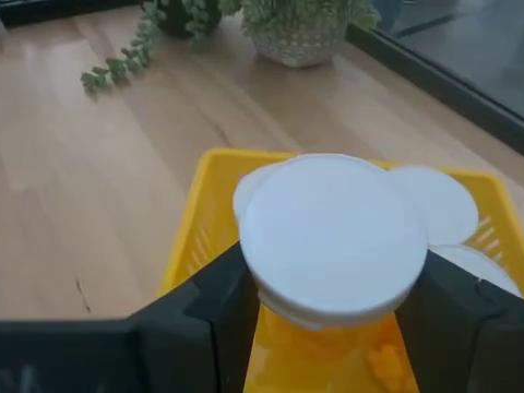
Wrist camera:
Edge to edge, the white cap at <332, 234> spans 4.2 cm.
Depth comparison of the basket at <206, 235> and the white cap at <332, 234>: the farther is the basket.
